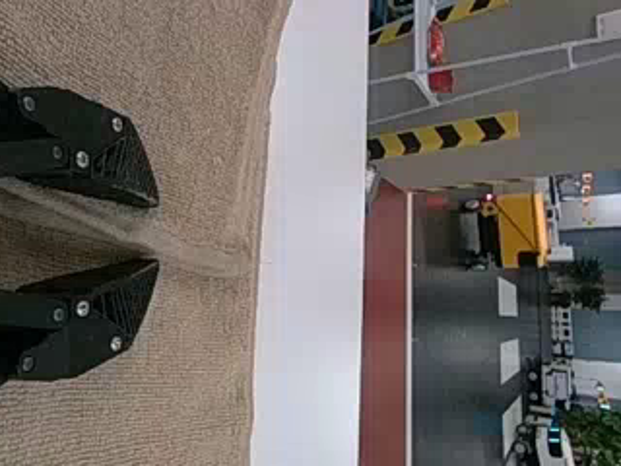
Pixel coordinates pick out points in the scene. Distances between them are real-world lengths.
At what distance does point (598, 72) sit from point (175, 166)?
2014 millimetres

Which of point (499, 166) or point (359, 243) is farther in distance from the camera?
point (499, 166)

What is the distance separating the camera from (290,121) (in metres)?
0.322

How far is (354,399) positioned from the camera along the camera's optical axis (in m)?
0.384

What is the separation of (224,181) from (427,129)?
197.8 cm

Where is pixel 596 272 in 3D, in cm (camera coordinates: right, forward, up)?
(814.8, 1209.1, -113.3)

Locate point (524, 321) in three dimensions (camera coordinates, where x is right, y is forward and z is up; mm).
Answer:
(4145, 8210, -1709)

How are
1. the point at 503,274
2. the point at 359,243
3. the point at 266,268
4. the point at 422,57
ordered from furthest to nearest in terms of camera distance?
the point at 503,274
the point at 422,57
the point at 359,243
the point at 266,268

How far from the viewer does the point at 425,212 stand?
3.474 meters

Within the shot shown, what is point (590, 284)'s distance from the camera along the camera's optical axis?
1217.7 cm

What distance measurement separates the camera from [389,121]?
84.77 inches

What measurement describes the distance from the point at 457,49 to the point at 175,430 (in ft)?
7.313

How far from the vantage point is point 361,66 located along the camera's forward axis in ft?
1.431

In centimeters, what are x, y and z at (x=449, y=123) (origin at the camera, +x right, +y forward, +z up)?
(65.4, 199.9, 51.9)

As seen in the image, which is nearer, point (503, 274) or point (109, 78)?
point (109, 78)

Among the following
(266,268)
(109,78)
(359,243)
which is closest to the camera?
(109,78)

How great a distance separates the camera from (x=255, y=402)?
0.271 metres

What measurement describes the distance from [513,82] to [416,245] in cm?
160.1

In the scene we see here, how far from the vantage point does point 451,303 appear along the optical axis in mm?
3966

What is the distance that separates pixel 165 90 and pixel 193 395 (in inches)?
6.18

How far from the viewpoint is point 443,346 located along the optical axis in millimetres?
3682

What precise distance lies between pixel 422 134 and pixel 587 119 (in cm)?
67.8

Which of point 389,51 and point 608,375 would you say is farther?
point 608,375
